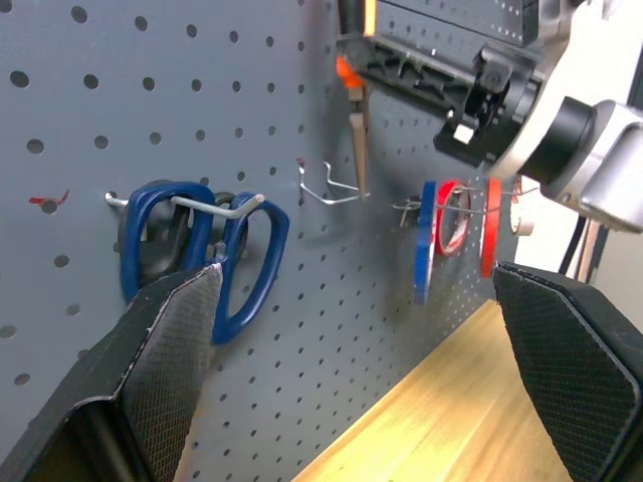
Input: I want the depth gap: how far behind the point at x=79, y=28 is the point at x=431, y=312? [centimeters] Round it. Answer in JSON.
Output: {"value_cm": 33}
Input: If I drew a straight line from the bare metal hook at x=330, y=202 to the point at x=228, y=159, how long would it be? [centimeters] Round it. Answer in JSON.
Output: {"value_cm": 9}
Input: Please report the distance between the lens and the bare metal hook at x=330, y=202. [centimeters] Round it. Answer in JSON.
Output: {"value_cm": 29}
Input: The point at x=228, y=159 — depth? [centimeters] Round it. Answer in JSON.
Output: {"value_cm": 22}
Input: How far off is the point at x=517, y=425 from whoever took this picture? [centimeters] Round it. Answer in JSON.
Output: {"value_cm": 42}
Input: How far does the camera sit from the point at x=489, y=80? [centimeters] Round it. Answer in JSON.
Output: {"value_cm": 20}
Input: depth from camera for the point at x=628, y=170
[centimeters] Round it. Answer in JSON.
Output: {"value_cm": 20}
